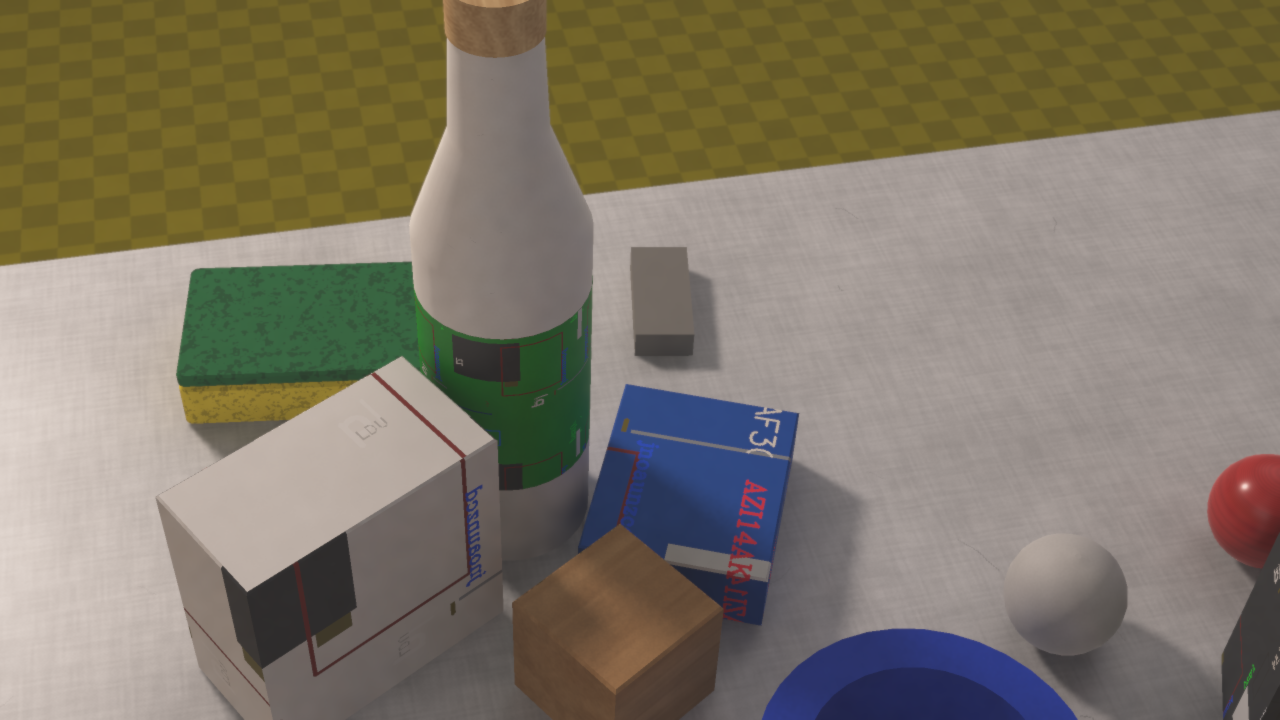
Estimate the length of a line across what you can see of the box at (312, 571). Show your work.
True span ~ 12.0 cm
Edges: (192, 640), (497, 467)
Span in pixels = sqrt((497 - 192)**2 + (640 - 467)**2) = 351 px
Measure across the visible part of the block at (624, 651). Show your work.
True span ~ 6.9 cm
Edges: (545, 578), (688, 711)
Span in pixels = sqrt((688 - 545)**2 + (711 - 578)**2) = 195 px
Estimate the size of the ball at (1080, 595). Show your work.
True span ~ 4.2 cm
Edges: (1003, 595), (1127, 595)
Span in pixels = 1127 - 1003 = 124 px
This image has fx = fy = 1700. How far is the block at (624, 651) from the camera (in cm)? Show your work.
Distance from the camera = focal length * true span / span in pixels = 1700 * 6.9 / 195 = 60.2 cm
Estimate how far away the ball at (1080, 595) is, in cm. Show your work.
Distance from the camera = focal length * true span / span in pixels = 1700 * 4.2 / 124 = 57.6 cm
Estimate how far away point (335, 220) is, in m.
2.034
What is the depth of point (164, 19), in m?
2.316
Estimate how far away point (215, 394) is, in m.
0.663
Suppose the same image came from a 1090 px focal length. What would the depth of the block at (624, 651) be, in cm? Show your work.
Distance from the camera = focal length * true span / span in pixels = 1090 * 6.9 / 195 = 38.6 cm
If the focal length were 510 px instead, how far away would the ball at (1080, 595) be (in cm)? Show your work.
Distance from the camera = focal length * true span / span in pixels = 510 * 4.2 / 124 = 17.3 cm
